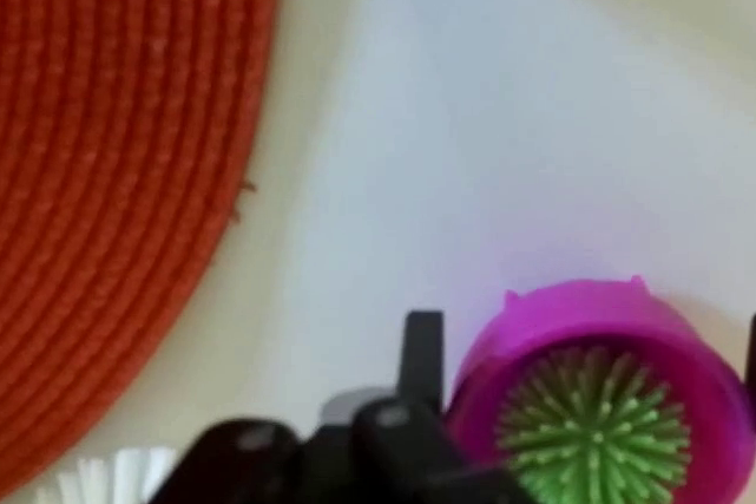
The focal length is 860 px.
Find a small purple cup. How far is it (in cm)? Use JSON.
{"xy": [590, 309], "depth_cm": 17.1}
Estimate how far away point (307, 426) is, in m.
0.22
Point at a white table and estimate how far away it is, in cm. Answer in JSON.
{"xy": [656, 97], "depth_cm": 18.0}
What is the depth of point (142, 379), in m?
0.21
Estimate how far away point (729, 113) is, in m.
0.18
